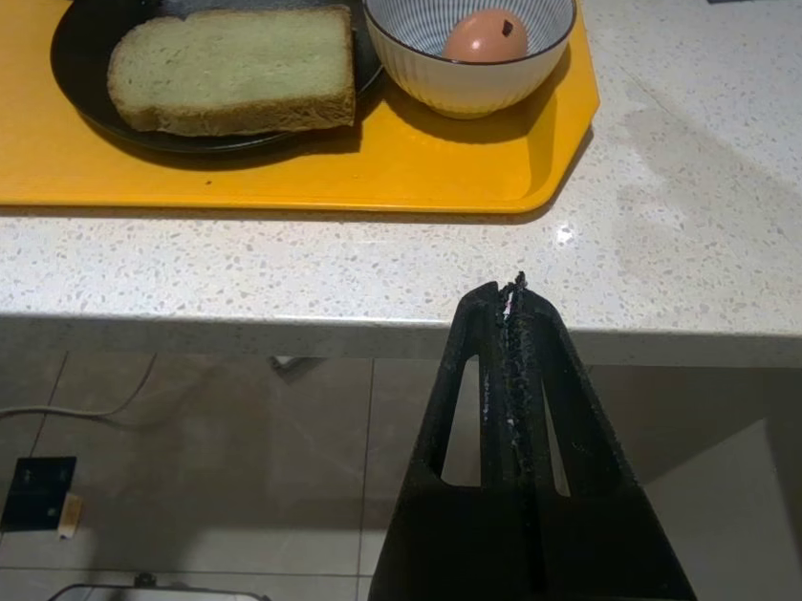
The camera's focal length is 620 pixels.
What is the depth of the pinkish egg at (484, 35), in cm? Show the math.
Actual span ≈ 4.4 cm
Endpoints: (448, 37), (527, 34)
Span in pixels = √((527 − 448)² + (37 − 34)²) = 79 px
Depth = focal length × actual span ÷ span in pixels = 620 × 4.4 ÷ 79 = 34.5 cm
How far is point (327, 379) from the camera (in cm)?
121.4
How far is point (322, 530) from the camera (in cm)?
107.1
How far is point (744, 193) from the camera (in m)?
0.361
